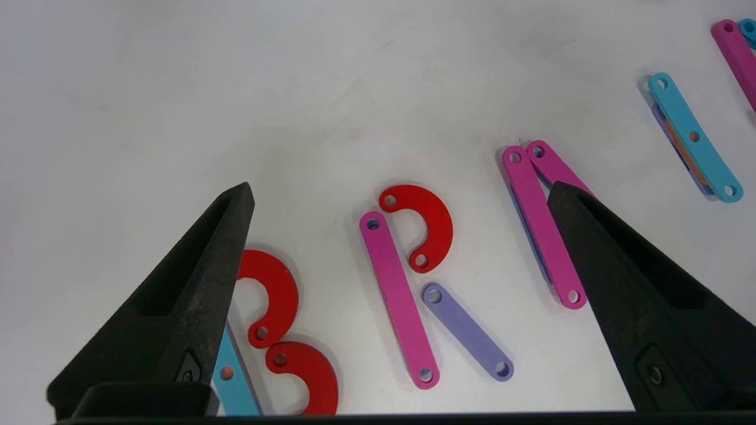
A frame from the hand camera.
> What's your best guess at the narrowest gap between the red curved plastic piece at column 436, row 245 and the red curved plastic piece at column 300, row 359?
0.09 m.
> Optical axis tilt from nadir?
10°.
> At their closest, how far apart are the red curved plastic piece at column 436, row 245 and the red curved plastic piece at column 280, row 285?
0.08 m.
